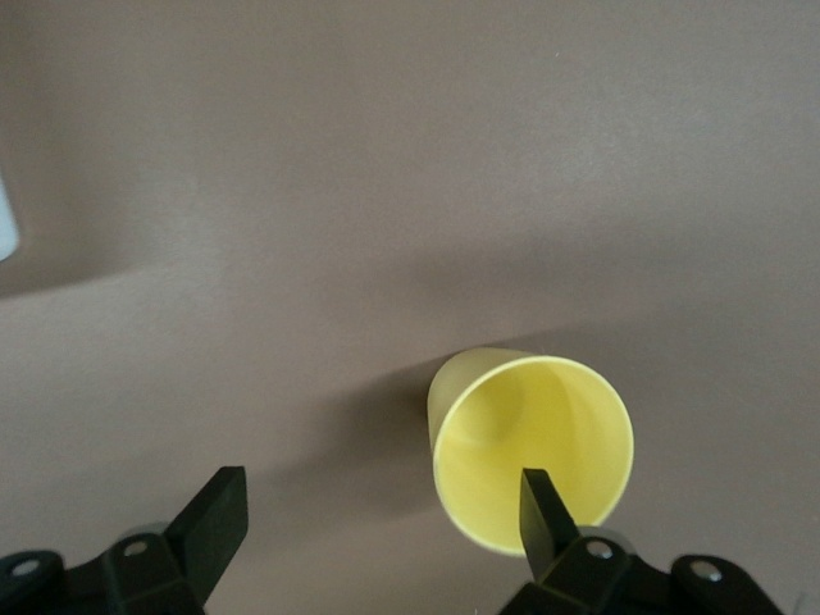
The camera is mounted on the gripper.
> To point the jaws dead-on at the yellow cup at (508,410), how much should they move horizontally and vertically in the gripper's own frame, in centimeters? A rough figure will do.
6 centimeters to the right / 0 centimeters up
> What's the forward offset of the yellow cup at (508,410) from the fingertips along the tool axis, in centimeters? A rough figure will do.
Around 10 centimeters
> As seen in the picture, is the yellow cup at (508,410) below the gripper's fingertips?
No
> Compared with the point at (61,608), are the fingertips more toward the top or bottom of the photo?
Top
